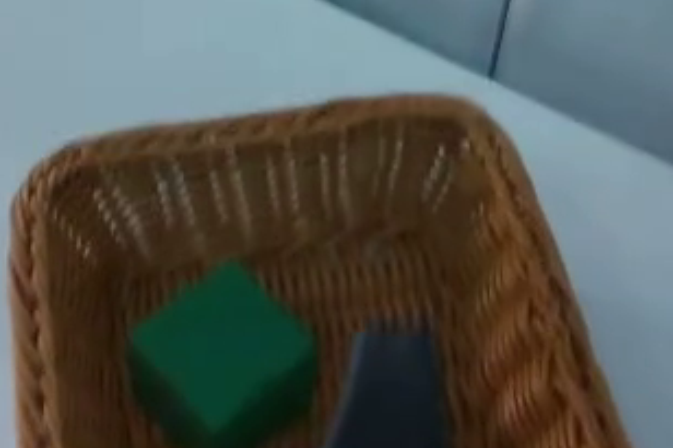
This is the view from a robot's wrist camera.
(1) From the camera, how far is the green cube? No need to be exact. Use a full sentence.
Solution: Along the camera's viewing axis, the green cube is 46 cm out.
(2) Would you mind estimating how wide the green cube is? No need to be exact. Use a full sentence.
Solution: To grasp the green cube, the gripper must open about 6 cm.
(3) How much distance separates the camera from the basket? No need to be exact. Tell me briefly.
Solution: The basket sits 55 cm from the camera.
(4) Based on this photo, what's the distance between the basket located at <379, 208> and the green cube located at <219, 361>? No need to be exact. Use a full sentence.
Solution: As the crow flies, the basket located at <379, 208> to the green cube located at <219, 361> is 11 cm.
